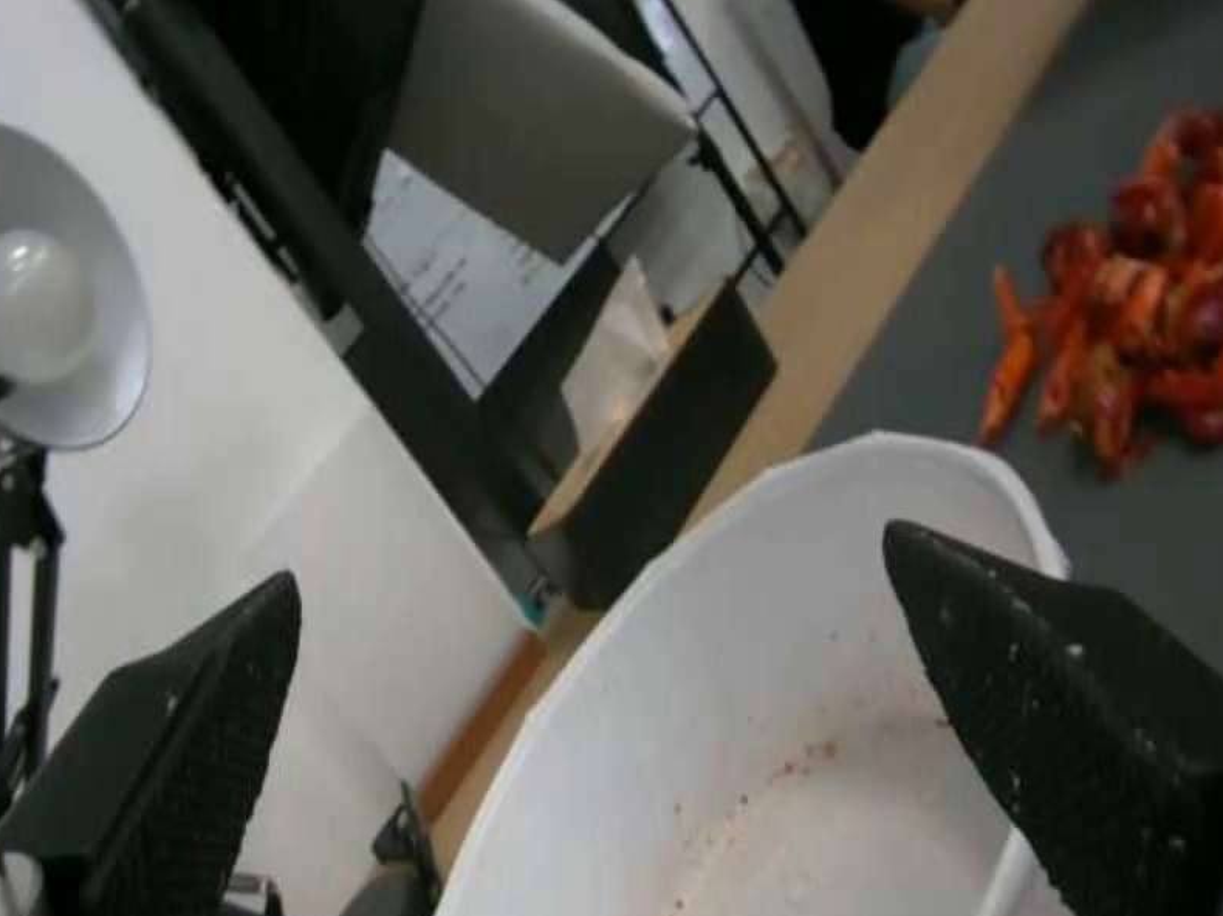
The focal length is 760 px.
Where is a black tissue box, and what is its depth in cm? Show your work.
Position in the image: (657, 443)
Edges: (628, 418), (710, 479)
Size in the image = √((710 − 628)² + (479 − 418)²) = 102 px
Real size ≈ 8.3 cm
Distance from the camera = focal length × real size ÷ size in the image = 760 × 8.3 ÷ 102 = 61.8 cm
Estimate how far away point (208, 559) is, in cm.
67.9
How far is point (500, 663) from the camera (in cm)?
73.3
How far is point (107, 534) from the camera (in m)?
0.661
